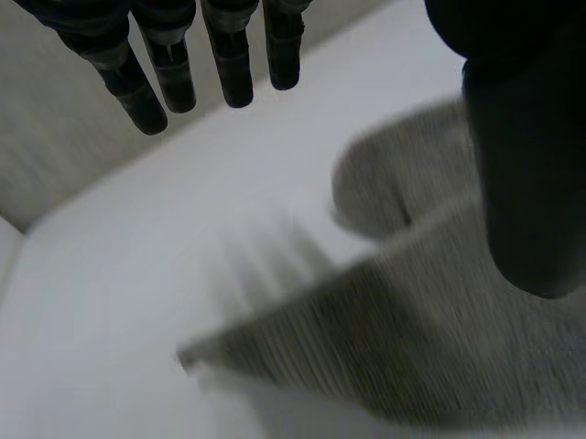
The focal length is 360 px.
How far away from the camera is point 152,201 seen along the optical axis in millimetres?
510

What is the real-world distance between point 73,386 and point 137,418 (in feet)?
0.306

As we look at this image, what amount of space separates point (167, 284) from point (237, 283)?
0.285ft

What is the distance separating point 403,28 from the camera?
1.937 ft

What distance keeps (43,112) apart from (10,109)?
0.139ft

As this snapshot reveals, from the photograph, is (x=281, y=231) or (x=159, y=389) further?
(x=281, y=231)

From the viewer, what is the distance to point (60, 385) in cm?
32.0

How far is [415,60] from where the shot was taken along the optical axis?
0.487 m

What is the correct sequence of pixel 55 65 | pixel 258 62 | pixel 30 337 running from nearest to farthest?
pixel 30 337, pixel 55 65, pixel 258 62

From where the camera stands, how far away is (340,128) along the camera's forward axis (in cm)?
44.1

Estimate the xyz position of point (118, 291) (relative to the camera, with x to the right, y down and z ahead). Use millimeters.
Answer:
(-190, 75, 387)

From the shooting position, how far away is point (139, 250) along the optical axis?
1.410 ft

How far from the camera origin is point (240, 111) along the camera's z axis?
0.619m

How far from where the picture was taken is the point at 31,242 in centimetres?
58.6

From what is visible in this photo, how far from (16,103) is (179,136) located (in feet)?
0.807

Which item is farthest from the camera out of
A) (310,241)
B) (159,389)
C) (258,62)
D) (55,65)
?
(258,62)

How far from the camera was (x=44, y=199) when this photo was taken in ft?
2.087

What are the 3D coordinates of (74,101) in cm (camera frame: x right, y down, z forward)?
(-36.1, -20.1, 58.7)

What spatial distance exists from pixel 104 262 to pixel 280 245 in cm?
24.6

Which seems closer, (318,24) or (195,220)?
(195,220)

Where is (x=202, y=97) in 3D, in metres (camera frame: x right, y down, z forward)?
(-0.169, -0.233, 0.666)

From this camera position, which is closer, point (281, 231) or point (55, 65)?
point (281, 231)

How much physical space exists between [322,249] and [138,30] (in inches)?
20.11
